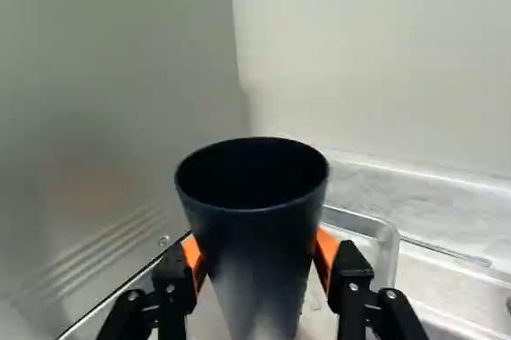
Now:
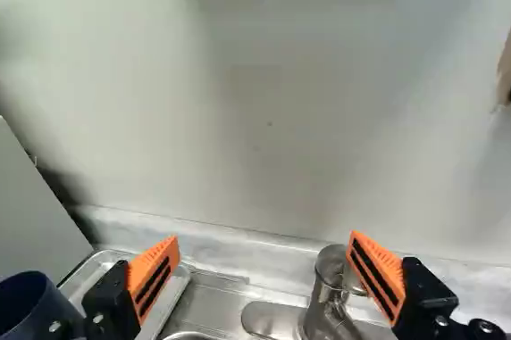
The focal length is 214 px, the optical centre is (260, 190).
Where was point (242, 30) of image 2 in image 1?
out of view
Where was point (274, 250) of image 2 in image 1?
out of view
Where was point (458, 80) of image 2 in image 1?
out of view
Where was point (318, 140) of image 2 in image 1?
out of view
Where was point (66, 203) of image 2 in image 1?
hidden
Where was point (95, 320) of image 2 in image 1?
on the gripper
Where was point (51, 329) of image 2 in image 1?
on the gripper
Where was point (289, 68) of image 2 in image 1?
out of view
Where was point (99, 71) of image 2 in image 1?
out of view
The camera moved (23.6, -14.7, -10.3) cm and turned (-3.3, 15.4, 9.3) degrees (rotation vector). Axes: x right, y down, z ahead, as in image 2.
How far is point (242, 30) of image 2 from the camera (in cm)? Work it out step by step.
In image 1: out of view, so can't triangulate
Estimated depth ~ 23.1 cm
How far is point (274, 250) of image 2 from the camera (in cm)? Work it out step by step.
In image 1: out of view, so can't triangulate
Estimated depth ~ 38.6 cm
